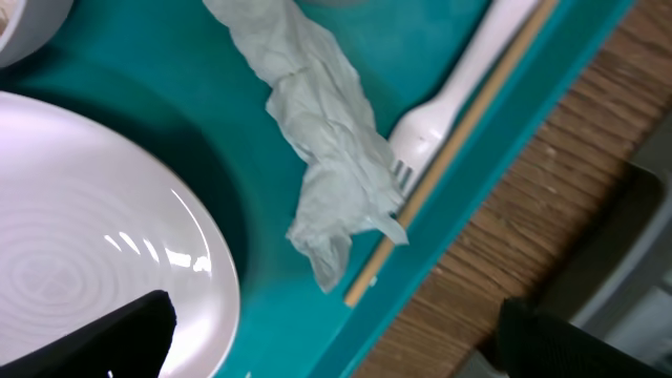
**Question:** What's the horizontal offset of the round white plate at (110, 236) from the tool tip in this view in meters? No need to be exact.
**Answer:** Just about 0.11 m to the left.

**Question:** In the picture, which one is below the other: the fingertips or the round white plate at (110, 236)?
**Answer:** The fingertips appear below the round white plate at (110, 236) in the picture.

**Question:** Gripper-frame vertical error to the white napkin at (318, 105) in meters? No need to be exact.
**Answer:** Jog 0.04 m up.

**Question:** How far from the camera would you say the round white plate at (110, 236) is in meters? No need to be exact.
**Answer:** Roughly 0.17 m.

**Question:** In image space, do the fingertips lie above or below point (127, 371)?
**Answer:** The fingertips appear above point (127, 371) in the 2D image.

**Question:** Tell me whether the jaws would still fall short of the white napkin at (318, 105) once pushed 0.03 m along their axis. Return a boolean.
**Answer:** True

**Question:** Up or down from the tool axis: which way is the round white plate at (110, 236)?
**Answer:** The gripper should go down.

